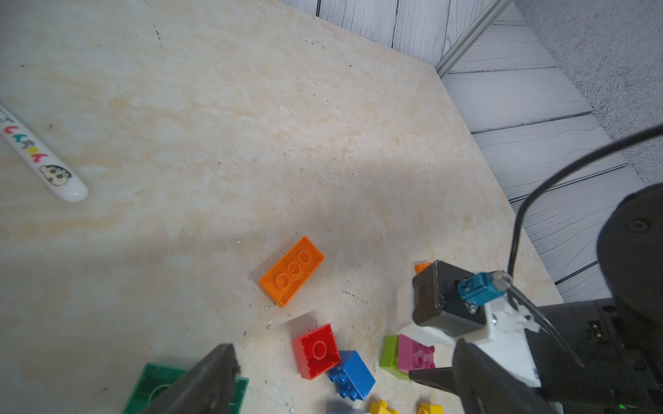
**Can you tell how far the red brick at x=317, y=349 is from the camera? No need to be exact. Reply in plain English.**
The depth is 20 centimetres.

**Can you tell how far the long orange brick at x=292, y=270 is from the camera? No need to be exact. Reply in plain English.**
The depth is 22 centimetres.

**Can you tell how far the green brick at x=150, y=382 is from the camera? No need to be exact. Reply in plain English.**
The depth is 14 centimetres.

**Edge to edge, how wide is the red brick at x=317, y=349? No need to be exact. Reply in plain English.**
Something like 4 centimetres.

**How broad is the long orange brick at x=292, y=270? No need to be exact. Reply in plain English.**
I'd estimate 3 centimetres.

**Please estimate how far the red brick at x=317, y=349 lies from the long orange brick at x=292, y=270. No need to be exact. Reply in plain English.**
Looks like 7 centimetres.

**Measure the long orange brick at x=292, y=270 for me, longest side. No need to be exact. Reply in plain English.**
It's about 6 centimetres long.

